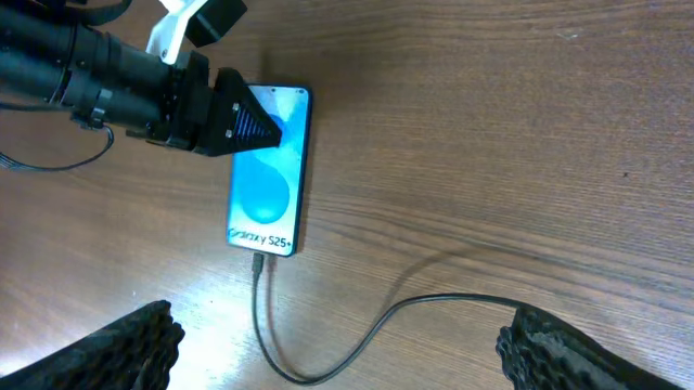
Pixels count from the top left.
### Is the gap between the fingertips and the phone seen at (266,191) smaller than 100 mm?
No.

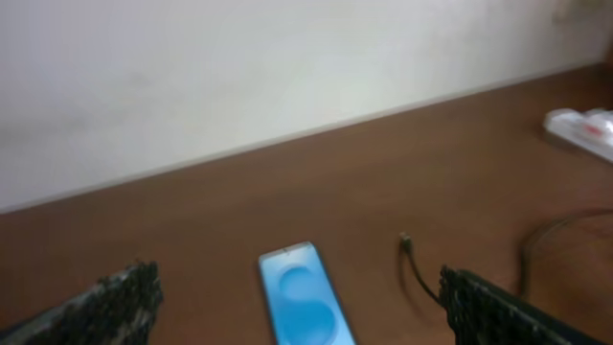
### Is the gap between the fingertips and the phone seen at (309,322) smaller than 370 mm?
Yes.

